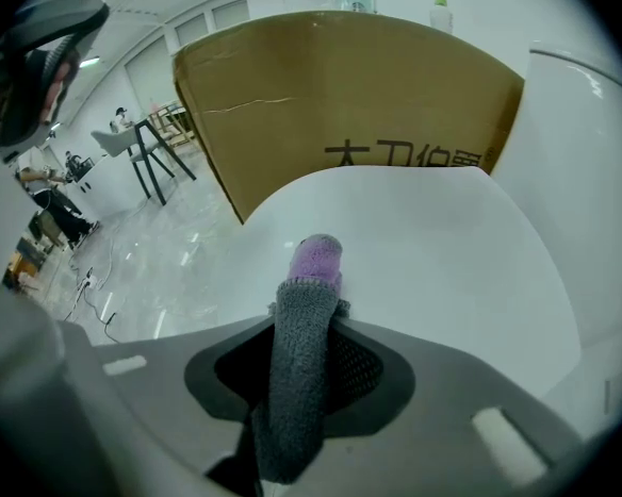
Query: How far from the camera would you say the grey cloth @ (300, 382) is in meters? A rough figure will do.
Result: about 0.07 m
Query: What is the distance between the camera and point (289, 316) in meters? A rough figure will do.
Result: about 0.09 m
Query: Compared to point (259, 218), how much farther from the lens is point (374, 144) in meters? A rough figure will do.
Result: about 0.04 m
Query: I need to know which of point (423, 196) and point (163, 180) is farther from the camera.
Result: point (163, 180)
